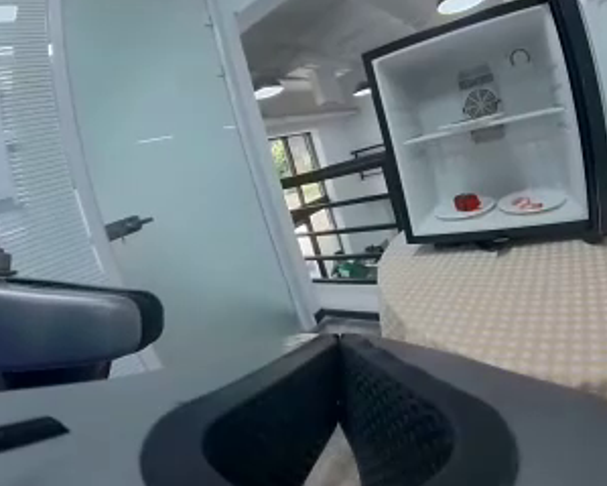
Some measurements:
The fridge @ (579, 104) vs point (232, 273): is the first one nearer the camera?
Yes.

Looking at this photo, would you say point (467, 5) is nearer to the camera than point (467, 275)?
No.

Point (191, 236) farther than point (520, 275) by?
About 1.08m.

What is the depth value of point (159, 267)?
About 1.42m.

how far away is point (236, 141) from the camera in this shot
About 1.76m.

